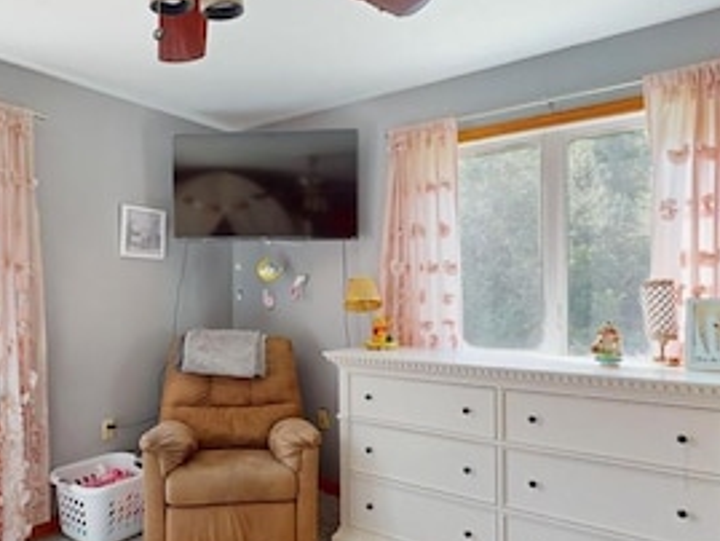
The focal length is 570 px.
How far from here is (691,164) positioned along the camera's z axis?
2401mm

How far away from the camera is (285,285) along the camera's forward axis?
359 centimetres

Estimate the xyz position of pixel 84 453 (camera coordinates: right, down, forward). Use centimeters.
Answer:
(-148, 97, 283)

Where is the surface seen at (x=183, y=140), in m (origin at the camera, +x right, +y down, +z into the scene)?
(-1.04, -0.74, 3.19)

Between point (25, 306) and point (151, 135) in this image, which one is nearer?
point (25, 306)

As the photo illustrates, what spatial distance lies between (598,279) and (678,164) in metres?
0.56

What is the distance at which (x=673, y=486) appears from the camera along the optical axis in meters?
2.02

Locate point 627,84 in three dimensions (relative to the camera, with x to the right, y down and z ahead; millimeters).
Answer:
(1084, -772, 2589)

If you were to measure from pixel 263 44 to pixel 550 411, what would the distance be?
6.35ft

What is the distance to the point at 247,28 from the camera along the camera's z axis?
7.82 feet

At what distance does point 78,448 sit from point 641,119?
3094mm

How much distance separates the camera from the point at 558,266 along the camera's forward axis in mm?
2810

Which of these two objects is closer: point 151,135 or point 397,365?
point 397,365

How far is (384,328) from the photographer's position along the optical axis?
2.89 m

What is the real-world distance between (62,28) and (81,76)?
0.56 metres

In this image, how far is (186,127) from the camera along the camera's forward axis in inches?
137

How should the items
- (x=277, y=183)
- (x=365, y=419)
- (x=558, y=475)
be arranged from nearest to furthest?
(x=558, y=475) → (x=365, y=419) → (x=277, y=183)

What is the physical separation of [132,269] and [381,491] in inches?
70.9

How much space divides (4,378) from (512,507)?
224cm

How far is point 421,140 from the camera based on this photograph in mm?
3058

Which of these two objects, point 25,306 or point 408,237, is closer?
point 25,306

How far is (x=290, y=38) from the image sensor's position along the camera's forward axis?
8.24ft

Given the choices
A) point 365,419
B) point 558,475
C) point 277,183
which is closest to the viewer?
point 558,475
